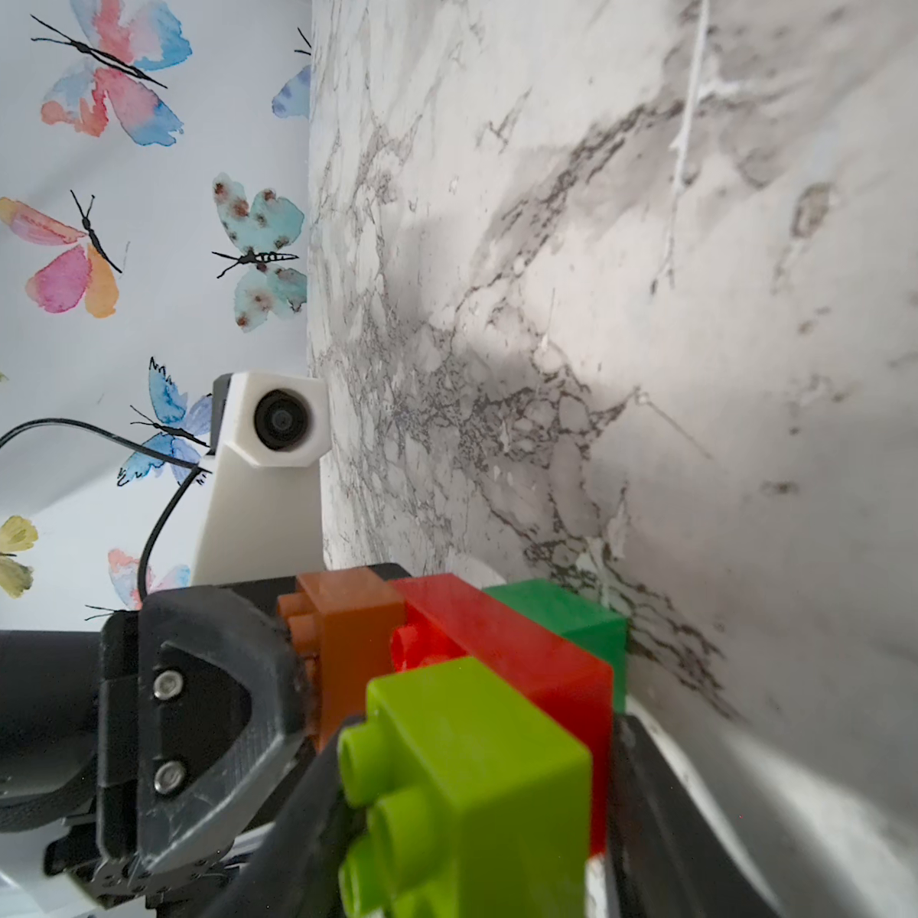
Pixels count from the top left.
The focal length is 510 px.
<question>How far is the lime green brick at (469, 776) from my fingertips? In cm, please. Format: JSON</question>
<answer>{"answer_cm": 3.8}</answer>
